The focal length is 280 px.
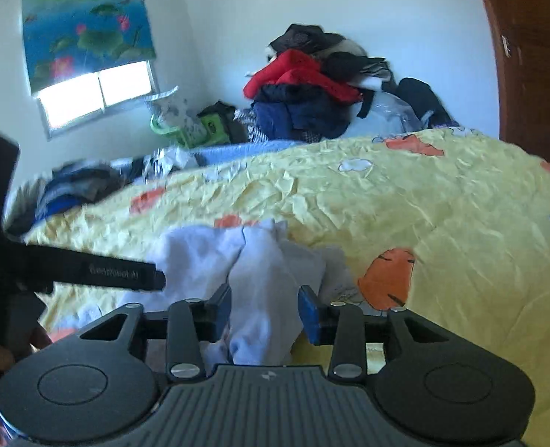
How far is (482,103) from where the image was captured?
1328mm

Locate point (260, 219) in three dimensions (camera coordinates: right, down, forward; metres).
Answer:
(-0.019, -0.005, 0.363)

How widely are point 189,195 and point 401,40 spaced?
5.976 feet

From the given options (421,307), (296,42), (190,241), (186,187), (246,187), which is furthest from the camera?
(296,42)

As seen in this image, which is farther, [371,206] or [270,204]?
[270,204]

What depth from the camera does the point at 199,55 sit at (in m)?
2.448

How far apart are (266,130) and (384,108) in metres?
0.681

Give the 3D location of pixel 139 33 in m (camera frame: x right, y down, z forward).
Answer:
(-1.233, -1.758, 1.882)

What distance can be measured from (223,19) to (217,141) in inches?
50.09

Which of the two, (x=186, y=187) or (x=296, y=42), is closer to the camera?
(x=186, y=187)

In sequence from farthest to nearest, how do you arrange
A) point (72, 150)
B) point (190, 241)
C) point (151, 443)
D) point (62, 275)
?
point (72, 150) > point (190, 241) > point (62, 275) > point (151, 443)

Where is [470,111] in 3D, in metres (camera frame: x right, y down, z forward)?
(1.326, -0.751, 1.408)

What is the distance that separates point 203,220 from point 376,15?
195.7 cm

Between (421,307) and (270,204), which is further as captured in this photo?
(270,204)

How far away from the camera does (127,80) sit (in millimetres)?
1966

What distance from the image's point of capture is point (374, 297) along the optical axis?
0.204 meters

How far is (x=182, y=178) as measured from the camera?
25.60 inches

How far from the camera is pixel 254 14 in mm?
1900

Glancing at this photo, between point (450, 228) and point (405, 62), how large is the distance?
71.58 inches

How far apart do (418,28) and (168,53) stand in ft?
7.276

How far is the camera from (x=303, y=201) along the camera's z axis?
383 millimetres

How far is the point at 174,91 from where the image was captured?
2057mm

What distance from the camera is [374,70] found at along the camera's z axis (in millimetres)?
1449
